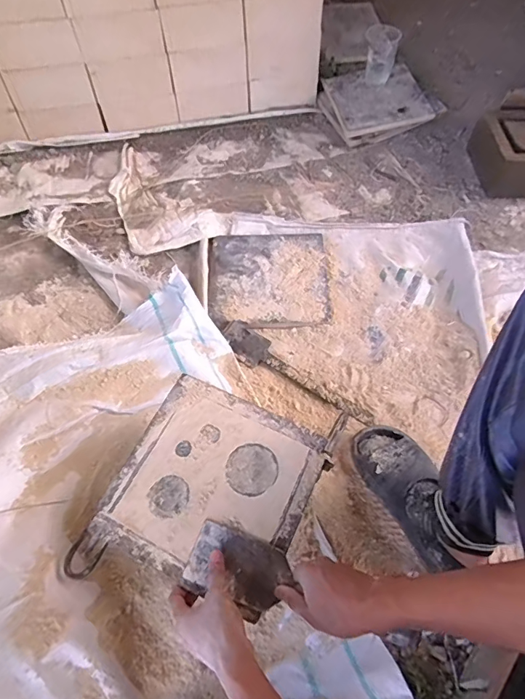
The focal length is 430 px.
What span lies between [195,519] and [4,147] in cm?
109.7

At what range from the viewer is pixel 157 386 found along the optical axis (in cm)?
76.1

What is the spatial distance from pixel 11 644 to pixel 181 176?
39.23 inches

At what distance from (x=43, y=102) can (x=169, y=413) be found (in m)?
0.928

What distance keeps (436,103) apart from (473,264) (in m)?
0.525

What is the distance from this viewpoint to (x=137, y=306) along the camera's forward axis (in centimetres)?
84.9

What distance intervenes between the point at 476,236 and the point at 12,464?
1.021m

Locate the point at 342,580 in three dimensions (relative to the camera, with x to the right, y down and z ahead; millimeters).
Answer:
(84, 241, 448)

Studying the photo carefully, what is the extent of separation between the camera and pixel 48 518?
0.627 meters

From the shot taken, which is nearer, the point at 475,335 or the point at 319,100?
the point at 475,335

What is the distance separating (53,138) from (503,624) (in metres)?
1.335

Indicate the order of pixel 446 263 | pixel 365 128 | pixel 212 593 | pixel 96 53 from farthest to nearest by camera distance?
pixel 365 128
pixel 96 53
pixel 446 263
pixel 212 593

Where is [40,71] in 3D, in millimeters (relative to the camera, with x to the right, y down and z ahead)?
(-525, -657, 1015)

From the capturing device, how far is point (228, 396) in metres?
0.642

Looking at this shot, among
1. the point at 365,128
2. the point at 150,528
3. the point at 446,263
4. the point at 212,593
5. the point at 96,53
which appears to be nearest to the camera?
the point at 212,593

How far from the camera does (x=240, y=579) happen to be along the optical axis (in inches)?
20.36

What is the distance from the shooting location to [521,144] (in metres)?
0.959

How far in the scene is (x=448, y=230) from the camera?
94.2 centimetres

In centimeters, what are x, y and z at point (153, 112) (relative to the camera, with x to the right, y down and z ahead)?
(-29.0, -63.0, 114.1)

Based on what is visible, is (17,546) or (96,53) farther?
(96,53)

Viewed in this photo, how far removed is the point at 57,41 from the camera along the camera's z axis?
97.4 centimetres

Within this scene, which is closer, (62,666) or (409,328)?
(62,666)

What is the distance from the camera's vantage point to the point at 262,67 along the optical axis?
3.622 feet
